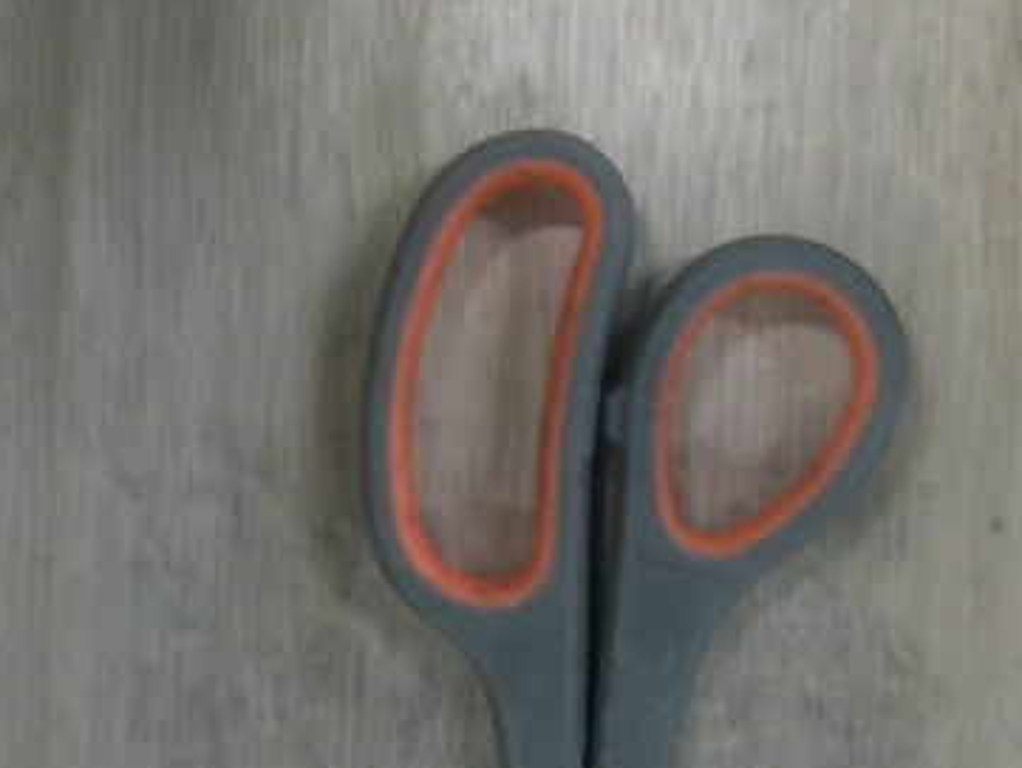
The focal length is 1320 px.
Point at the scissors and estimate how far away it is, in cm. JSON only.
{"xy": [587, 636], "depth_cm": 19.6}
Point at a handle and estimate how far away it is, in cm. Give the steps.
Location: (516, 622)
Opposite edges: (370, 468), (587, 489)
Apparent size = sqrt((587 - 370)**2 + (489 - 468)**2) = 218 px
Actual size ~ 3.2 cm
Depth = focal length * actual size / apparent size = 1320 * 3.2 / 218 = 19.4 cm
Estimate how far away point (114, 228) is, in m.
0.192
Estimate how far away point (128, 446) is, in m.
0.197
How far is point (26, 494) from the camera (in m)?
0.197
